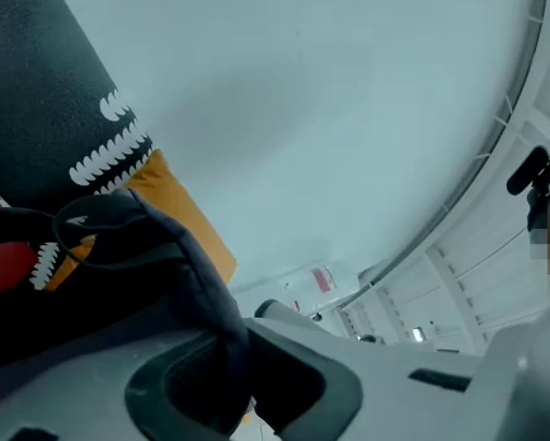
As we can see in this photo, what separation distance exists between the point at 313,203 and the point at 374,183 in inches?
13.07

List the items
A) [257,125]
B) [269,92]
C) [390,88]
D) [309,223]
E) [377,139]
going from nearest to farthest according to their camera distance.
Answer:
1. [269,92]
2. [257,125]
3. [390,88]
4. [377,139]
5. [309,223]

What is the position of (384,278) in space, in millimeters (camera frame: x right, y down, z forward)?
(1841, 941, 3030)

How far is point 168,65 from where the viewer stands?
26.6cm

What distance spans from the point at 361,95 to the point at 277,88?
26.7 centimetres

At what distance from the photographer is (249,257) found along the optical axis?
94.2 cm

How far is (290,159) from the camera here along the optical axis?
57.5cm

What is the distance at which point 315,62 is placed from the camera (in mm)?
381

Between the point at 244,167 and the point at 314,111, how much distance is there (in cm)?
24.3

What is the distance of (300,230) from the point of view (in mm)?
929

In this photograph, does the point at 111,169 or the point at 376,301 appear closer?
the point at 111,169

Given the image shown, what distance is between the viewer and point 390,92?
518 millimetres

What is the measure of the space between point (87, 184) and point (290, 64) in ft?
1.640

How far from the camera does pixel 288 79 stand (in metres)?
0.391

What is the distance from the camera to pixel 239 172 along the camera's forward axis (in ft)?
1.752

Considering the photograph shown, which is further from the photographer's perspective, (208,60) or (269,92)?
(269,92)

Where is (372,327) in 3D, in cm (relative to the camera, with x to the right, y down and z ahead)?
(188.3, 192.9, 322.3)

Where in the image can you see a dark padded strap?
[193,271]
